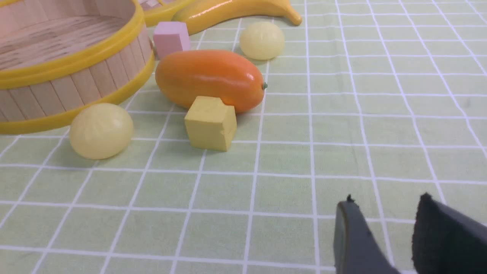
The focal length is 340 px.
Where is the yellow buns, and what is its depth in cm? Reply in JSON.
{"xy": [101, 131], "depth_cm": 29.4}
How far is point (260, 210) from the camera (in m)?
0.263
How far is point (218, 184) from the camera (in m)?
0.284
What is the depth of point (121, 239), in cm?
25.3
